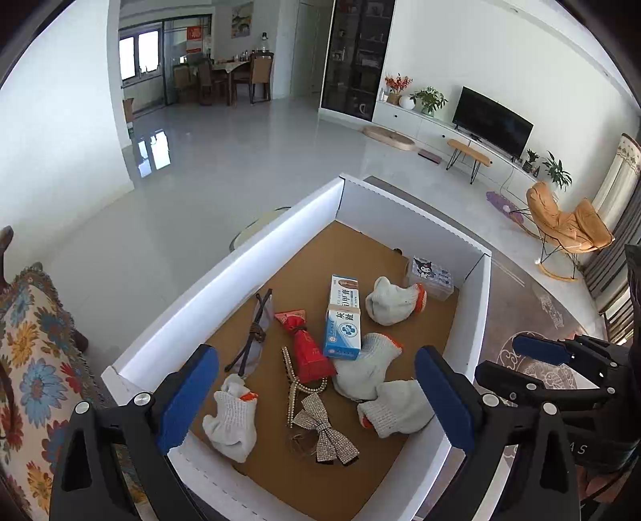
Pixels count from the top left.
Is it the red packet located at (308, 349) or the rhinestone bow located at (324, 433) that's closer to the camera?
Answer:
The rhinestone bow is nearer.
Depth to the white cardboard box located at (404, 213), please.
Answer:
Estimated at 0.388 m.
in the picture how much farther away pixel (385, 146) is than pixel (345, 326)
Answer:
About 2.056 m further away.
please estimate depth for pixel (124, 256)
Answer:
About 1.017 m.
